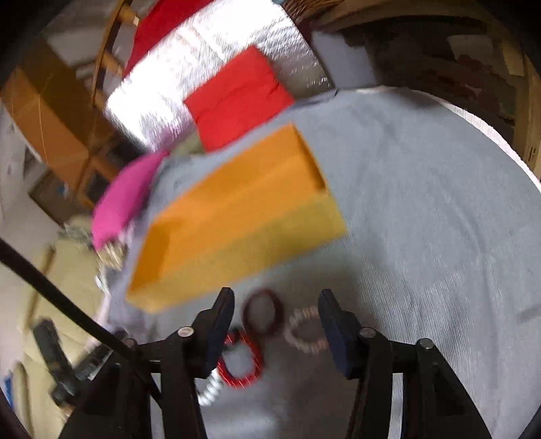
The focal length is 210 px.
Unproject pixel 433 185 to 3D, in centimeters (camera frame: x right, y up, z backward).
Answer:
(17.2, 5.7, -17.0)

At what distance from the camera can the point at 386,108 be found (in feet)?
0.931

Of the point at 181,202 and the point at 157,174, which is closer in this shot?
the point at 181,202

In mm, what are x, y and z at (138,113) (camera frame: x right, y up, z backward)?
(-688, 631, -742)

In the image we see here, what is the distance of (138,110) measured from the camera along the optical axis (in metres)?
0.729

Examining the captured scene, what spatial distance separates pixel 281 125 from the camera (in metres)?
0.491

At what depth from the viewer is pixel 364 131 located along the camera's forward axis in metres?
0.275

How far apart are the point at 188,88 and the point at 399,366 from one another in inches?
42.12

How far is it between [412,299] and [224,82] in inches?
35.53

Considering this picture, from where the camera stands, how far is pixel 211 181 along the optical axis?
359 millimetres

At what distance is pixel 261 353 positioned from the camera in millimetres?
177

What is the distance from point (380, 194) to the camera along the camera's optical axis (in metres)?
0.205

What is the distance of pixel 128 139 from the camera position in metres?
0.838

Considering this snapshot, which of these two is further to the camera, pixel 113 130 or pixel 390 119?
pixel 113 130

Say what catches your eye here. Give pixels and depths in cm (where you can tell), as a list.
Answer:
- bright red bracelet (242, 361)
- orange box (237, 220): 32.4 cm
- white beads (209, 388): 17.6 cm
- dark red bangle (263, 311)
- pale bracelet (306, 329)

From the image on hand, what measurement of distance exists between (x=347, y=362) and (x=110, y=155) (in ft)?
4.060

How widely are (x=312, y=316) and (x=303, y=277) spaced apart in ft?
0.142

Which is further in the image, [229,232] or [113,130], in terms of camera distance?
[113,130]
